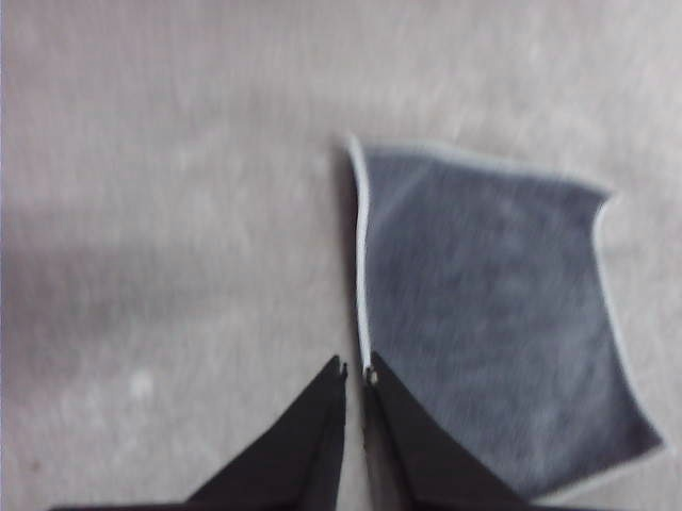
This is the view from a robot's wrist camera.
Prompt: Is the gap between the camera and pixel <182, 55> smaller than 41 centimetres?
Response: Yes.

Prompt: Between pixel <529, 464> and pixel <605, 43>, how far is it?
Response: 46.6 centimetres.

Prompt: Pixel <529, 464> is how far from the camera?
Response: 30.0 centimetres.

